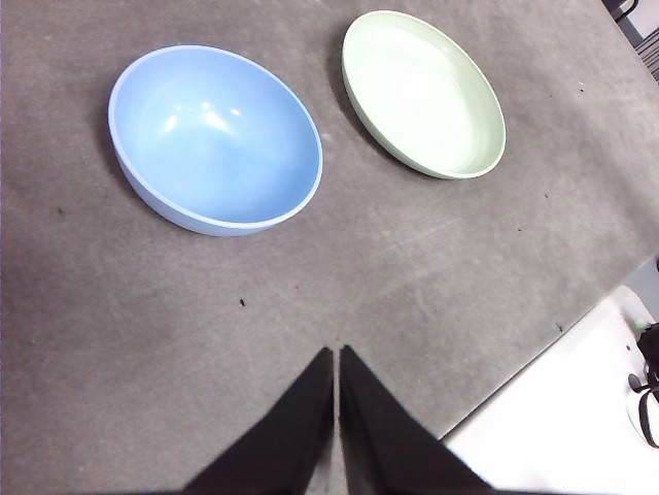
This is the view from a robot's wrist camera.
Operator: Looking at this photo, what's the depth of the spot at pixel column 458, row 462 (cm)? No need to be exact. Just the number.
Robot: 7
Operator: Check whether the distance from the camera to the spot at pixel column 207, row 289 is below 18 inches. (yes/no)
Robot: yes
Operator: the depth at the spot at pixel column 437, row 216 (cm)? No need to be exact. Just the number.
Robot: 45
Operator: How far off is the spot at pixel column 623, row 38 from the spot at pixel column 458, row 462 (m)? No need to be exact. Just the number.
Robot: 1.05
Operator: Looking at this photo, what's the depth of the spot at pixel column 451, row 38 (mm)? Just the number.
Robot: 583
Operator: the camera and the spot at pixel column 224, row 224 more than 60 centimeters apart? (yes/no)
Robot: no
